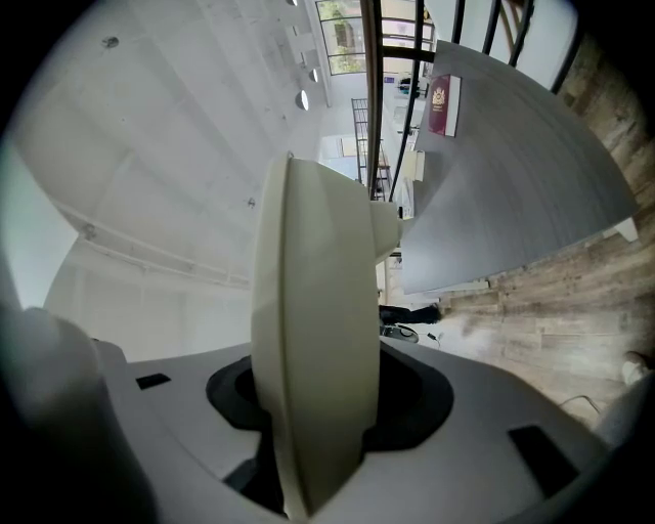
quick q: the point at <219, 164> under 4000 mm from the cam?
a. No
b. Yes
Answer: b.
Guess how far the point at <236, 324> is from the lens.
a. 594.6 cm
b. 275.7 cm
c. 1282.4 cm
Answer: b.
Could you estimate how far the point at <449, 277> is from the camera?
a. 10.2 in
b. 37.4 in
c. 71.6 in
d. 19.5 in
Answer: d.
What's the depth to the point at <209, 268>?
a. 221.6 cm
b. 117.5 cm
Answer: a.
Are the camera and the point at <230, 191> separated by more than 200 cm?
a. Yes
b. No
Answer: a.
